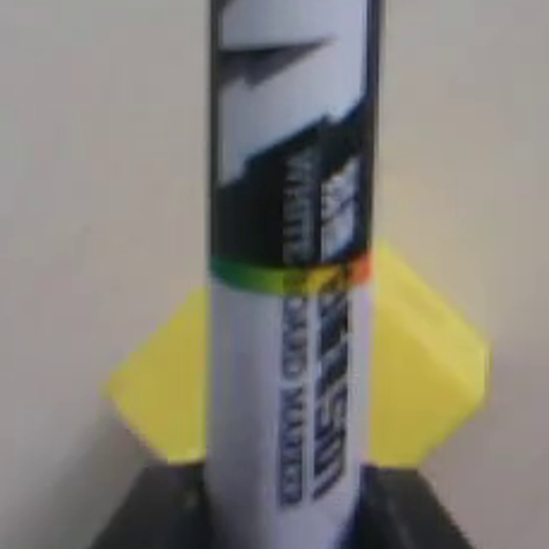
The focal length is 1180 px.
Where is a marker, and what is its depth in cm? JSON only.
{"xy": [296, 80], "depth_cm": 9.1}
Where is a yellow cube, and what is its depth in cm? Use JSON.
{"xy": [435, 370], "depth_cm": 24.6}
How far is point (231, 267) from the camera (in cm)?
9.8
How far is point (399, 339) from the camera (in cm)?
24.5
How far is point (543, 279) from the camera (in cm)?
29.6
